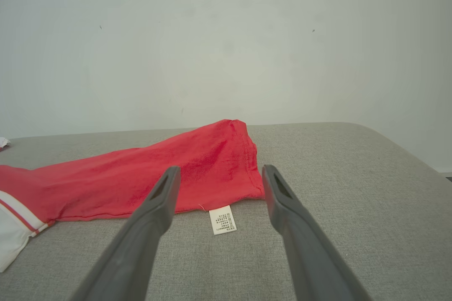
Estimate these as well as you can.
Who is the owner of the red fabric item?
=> The photo does not indicate this.
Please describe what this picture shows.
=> A red piece of fabric with a white tag lies on a grey surface in front of a pale wall, with two dark gripper fingers visible in the foreground.
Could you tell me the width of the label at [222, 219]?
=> About 0.026 meters.
